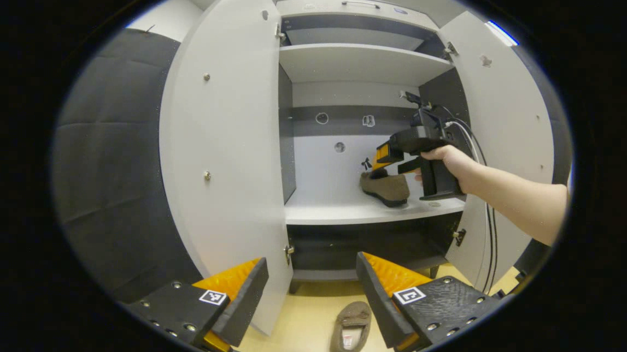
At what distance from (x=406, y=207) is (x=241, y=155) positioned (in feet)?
1.210

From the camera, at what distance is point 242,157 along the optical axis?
7.49 inches

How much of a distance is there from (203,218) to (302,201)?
34.7 centimetres

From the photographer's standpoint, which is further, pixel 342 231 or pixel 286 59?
pixel 342 231

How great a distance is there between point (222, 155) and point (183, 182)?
2.29 inches

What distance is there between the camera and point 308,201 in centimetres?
45.4

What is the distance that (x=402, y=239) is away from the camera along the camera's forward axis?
502 mm

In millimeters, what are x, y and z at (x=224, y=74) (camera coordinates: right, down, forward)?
(-90, -118, 133)

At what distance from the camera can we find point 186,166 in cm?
10.3

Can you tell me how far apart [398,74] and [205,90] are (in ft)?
1.709

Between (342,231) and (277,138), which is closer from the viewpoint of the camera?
(277,138)

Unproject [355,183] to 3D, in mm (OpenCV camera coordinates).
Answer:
(130, 26, 536)

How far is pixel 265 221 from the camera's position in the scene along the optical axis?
0.836ft

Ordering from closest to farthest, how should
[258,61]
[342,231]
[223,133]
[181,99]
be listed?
[181,99] < [223,133] < [258,61] < [342,231]

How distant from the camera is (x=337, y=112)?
510 mm

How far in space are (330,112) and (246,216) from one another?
17.51 inches

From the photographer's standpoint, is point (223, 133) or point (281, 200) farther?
point (281, 200)

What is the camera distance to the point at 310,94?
51.0 centimetres

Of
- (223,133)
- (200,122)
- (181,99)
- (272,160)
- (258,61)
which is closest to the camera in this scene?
(181,99)

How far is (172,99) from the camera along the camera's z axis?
7.8 cm

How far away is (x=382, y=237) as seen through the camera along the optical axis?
1.754ft

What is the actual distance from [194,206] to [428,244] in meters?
0.610

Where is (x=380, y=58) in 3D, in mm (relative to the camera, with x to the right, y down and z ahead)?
(174, -336, 322)
